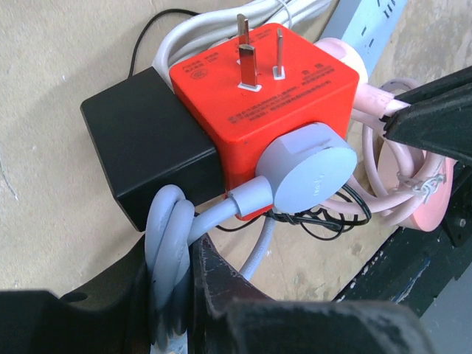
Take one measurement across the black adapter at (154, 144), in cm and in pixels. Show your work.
Actual size ~ 4.1 cm
Opposite edges: (103, 169), (199, 124)
Size in the image = sqrt((199 - 103)**2 + (169 - 124)**2) = 106 px
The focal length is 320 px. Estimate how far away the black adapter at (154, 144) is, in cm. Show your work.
Depth = focal length * actual size / size in the image = 320 * 4.1 / 106 = 12.4 cm
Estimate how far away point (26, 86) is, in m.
0.182
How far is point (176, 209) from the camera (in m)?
0.106
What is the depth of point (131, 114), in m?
0.133
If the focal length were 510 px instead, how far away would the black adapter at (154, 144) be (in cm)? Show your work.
Depth = focal length * actual size / size in the image = 510 * 4.1 / 106 = 19.7 cm
